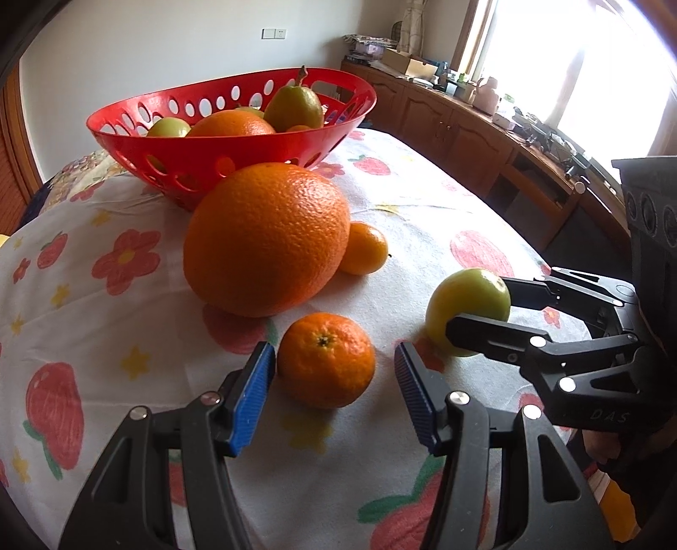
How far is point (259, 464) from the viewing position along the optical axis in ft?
0.327

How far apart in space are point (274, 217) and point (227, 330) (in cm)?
7.7

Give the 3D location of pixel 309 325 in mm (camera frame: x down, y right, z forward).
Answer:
(20, -12, 112)

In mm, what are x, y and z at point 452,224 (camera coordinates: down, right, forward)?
(-59, 120, 247)

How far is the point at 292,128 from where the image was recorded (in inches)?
7.14

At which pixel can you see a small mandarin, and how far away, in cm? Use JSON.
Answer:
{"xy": [326, 360], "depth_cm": 10.3}

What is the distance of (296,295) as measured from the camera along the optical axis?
122mm

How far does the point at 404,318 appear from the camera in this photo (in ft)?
0.549

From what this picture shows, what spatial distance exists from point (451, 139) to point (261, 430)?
1.470 metres

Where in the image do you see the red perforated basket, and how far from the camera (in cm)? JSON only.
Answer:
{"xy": [237, 148], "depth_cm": 11.1}

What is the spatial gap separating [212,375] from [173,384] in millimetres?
24

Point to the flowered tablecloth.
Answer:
(106, 330)

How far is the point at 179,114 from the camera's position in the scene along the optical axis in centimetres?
20.8

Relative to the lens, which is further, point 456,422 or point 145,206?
point 145,206

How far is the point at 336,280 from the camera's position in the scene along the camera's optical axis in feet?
0.578

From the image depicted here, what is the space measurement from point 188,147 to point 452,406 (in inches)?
6.06

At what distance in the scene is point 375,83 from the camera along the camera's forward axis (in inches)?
55.25

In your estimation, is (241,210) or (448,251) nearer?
(241,210)

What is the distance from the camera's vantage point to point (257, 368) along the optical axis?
93mm
